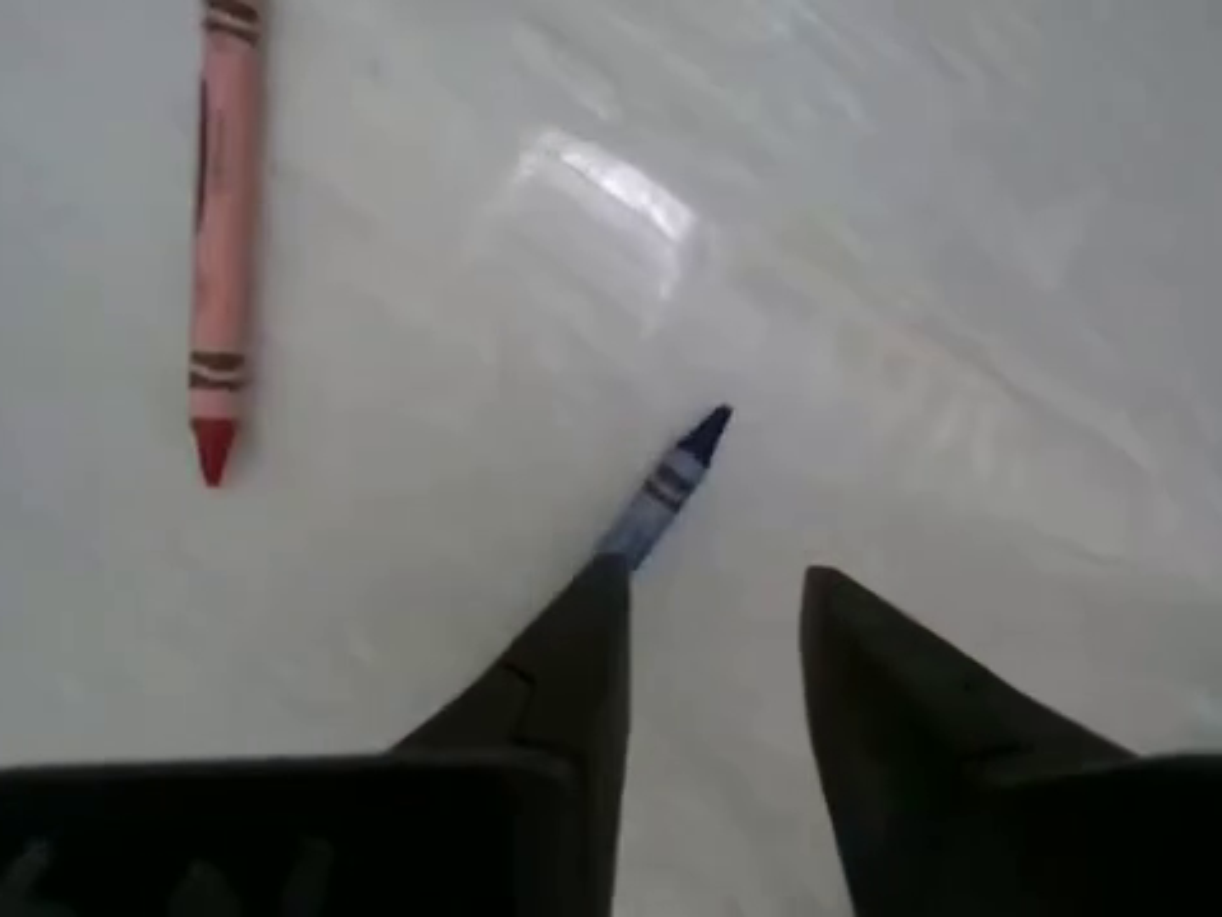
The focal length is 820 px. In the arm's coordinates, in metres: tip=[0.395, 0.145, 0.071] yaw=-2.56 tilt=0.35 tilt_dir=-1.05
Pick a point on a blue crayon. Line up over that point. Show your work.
Blue crayon: at (665, 490)
Where the gripper would land: (689, 556)
Error right in the image: about -0.004 m
Error up in the image: about 0.014 m
Image right, in the arm's axes = (cos(yaw), sin(yaw)) = (cos(-2.56), sin(-2.56)) = (-0.836, -0.549)
Image up, in the arm's axes = (-sin(yaw), cos(yaw)) = (0.549, -0.836)
Move = error right * image right + error up * image up = -0.004 * (-0.836, -0.549) + 0.014 * (0.549, -0.836) = (0.011, -0.010) m
Goal = tip + move = (0.395, 0.145) + (0.011, -0.010) = (0.406, 0.135) m
Length of the move = sqrt(0.011^2 + (-0.010)^2) = 0.015 m
Lined up already (within 0.02 m)? 0.015 < 0.02, so yes
